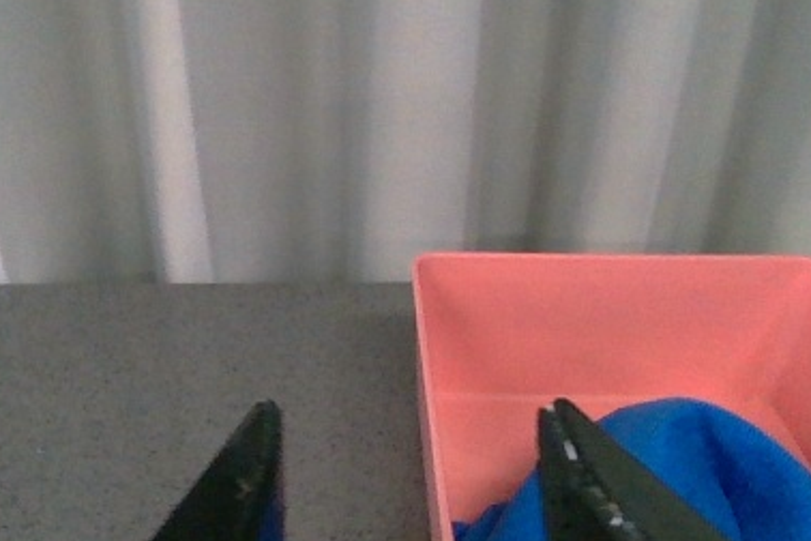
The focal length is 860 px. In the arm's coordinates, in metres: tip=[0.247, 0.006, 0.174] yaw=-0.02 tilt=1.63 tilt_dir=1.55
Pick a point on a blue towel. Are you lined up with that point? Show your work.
Blue towel: at (717, 462)
Spot straight below the gripper: below the image
Error right in the image ≈ 0.165 m
Error up in the image ≈ 0.212 m
Image right, in the arm's axes = (cos(yaw), sin(yaw)) = (cos(-0.02), sin(-0.02)) = (1.000, -0.020)
Image up, in the arm's axes = (-sin(yaw), cos(yaw)) = (0.020, 1.000)
Move = error right × image right + error up × image up = 0.165 × (1.000, -0.020) + 0.212 × (0.020, 1.000) = (0.169, 0.209) m
New position = tip + move = (0.247, 0.006) + (0.169, 0.209) = (0.416, 0.215) m
Distance to move = √(0.169² + 0.209²) = 0.269 m
Lined up (within 0.02 m)? 0.269 ≥ 0.02, so no
